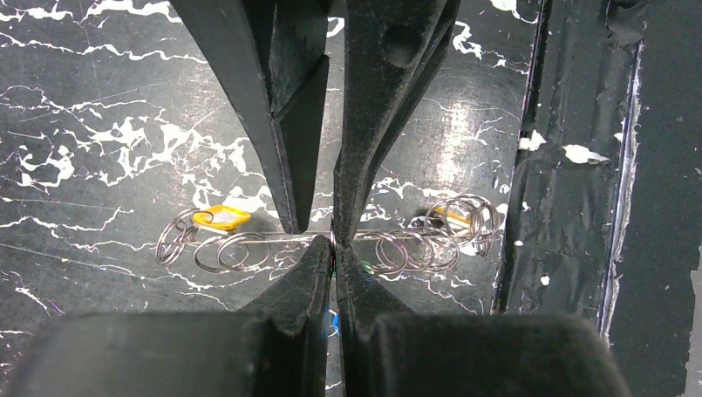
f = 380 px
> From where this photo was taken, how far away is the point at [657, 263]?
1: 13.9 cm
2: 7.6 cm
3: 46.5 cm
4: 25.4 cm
4: 25.4 cm
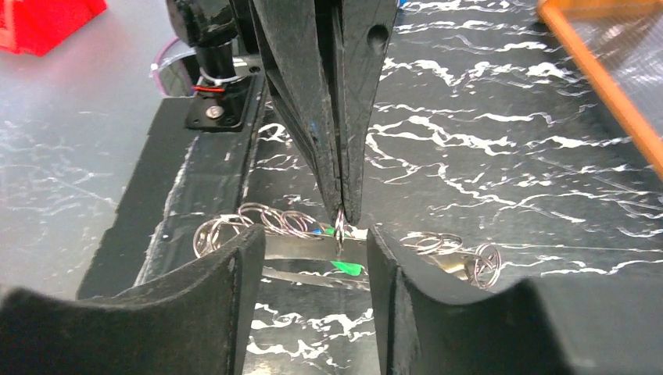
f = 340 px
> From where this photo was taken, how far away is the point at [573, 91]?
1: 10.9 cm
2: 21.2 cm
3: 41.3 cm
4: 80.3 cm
3: 41.3 cm
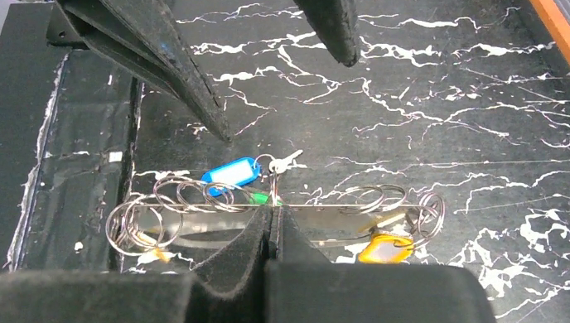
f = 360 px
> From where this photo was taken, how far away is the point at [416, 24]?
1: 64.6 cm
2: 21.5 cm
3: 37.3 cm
3: 37.3 cm
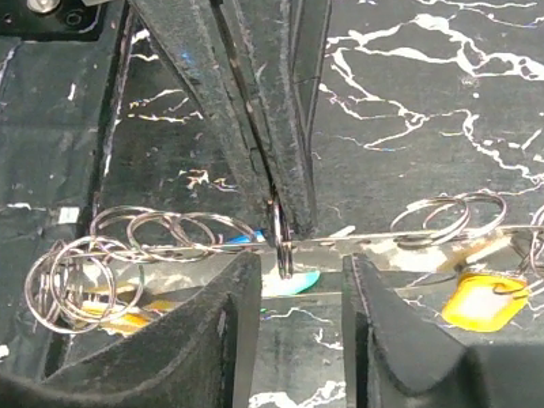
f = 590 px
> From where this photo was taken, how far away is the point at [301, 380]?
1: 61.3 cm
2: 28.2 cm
2: 28.2 cm
